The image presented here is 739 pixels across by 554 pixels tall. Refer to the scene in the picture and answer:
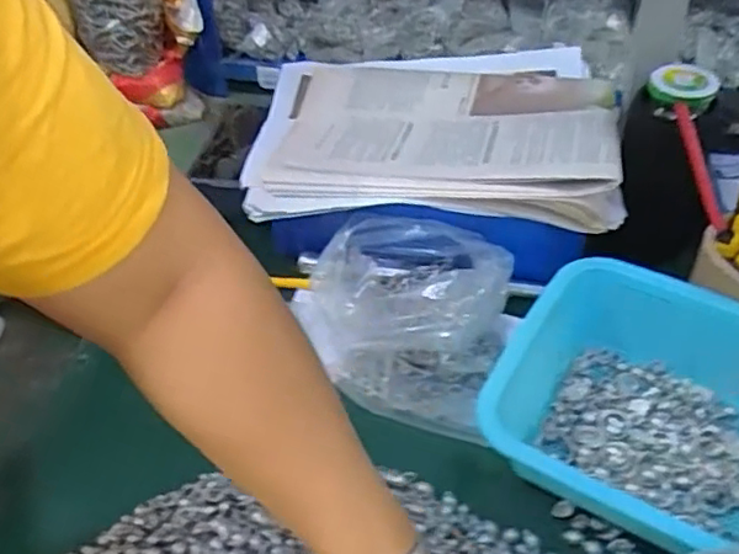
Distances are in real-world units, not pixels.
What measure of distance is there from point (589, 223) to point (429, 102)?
0.209 meters

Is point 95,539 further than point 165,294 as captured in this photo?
Yes

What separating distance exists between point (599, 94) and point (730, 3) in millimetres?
1554

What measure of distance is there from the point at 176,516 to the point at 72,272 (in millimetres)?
241

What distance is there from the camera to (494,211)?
1.771 feet

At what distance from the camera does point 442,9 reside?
89.84 inches

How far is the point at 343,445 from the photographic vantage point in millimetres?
348

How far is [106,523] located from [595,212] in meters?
0.408

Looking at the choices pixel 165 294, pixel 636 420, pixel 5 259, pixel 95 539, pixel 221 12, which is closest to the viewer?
pixel 5 259

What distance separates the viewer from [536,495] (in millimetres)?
474

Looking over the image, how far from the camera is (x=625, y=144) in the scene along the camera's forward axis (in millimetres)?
555

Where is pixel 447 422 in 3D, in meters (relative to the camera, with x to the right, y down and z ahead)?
(0.057, 0.107, 0.510)

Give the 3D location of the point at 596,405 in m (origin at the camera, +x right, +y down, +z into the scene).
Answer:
(0.166, 0.094, 0.512)

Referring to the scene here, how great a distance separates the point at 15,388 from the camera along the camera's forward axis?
4.921ft

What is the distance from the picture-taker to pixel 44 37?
0.240 meters

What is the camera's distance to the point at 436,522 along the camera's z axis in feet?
1.462

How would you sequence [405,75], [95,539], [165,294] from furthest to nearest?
[405,75], [95,539], [165,294]

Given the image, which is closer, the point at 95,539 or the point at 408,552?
the point at 408,552

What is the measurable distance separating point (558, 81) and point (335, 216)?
0.259 m

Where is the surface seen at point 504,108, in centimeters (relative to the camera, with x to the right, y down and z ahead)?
(12.0, -14.9, 61.9)

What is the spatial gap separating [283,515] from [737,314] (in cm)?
34.7

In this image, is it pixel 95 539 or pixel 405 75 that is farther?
pixel 405 75

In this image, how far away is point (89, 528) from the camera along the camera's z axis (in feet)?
1.525
